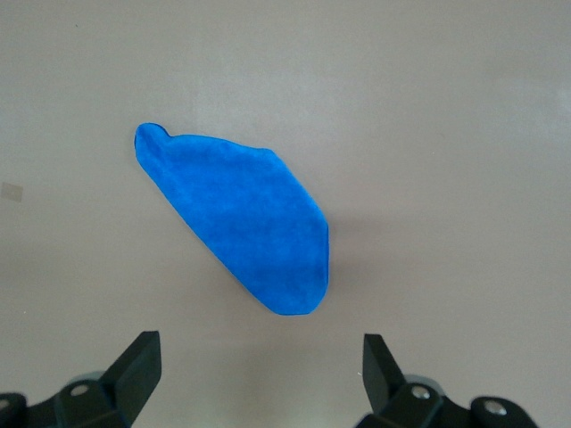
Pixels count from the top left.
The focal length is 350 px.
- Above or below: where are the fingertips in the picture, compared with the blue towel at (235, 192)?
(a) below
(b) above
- a
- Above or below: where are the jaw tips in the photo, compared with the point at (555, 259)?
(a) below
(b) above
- a
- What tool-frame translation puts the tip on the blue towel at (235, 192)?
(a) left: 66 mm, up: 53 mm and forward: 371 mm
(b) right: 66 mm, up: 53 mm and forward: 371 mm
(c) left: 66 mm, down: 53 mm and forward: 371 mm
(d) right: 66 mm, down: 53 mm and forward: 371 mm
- a
